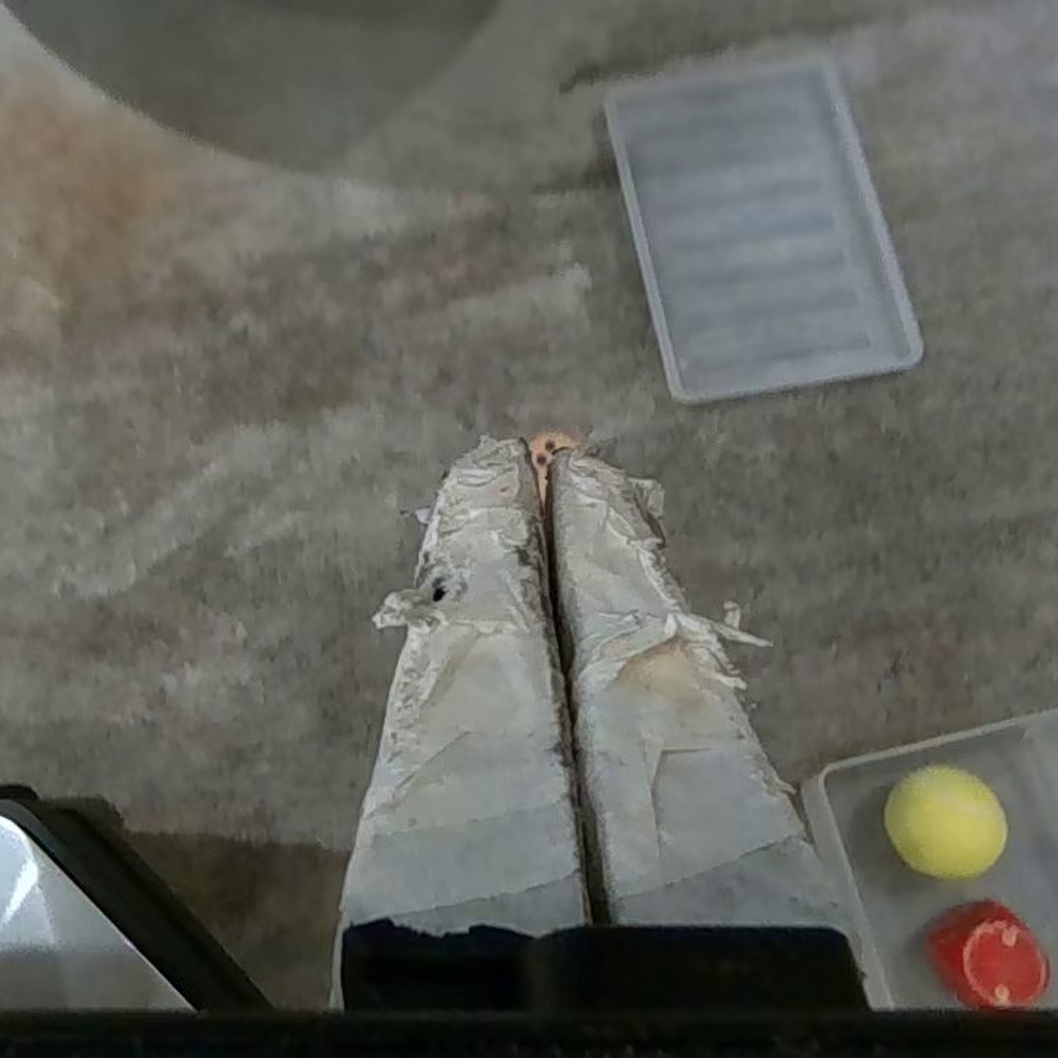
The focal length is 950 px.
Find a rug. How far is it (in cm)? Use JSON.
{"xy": [102, 516], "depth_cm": 68.9}
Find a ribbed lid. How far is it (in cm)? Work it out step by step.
Location: (760, 228)
Endpoints: (638, 256), (878, 199)
Span in the image = sqrt((878 - 638)^2 + (256 - 199)^2) = 247 px
Real span ≈ 18.4 cm
Distance = focal length * real span / span in the image = 950 * 18.4 / 247 = 70.8 cm
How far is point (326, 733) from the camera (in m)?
0.639
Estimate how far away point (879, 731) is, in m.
0.615
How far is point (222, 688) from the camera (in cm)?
65.1
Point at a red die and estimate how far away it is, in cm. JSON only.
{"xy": [989, 955], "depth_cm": 53.0}
